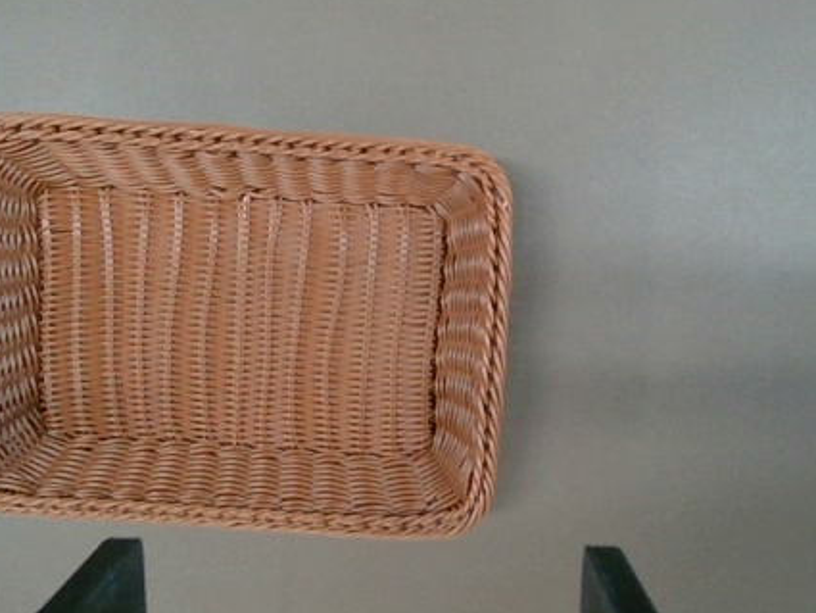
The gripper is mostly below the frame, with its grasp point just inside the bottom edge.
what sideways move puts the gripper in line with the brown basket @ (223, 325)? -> Probably 11.9 cm left.
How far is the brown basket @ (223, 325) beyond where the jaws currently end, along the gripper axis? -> About 35.0 cm, forward only.
